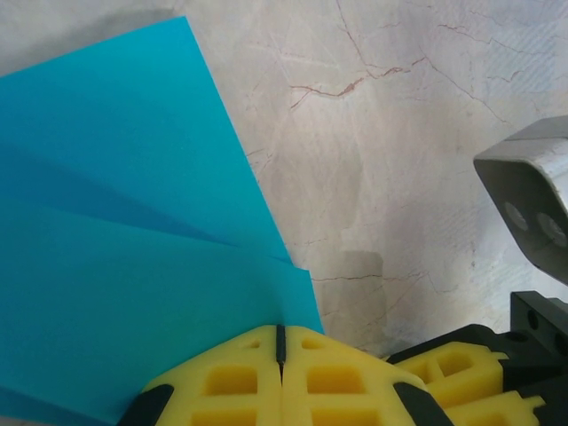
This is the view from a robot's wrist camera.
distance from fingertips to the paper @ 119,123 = 0.07m
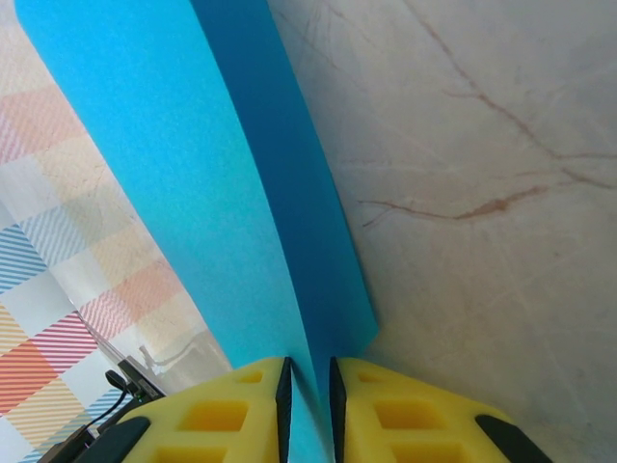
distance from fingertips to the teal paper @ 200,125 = 0.06m
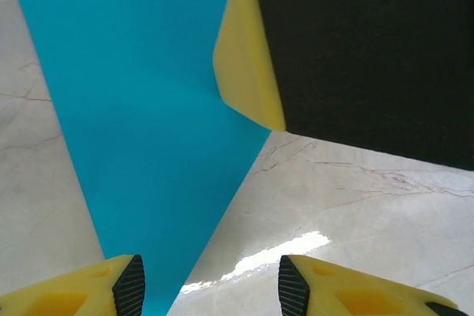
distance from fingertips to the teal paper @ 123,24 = 0.09m
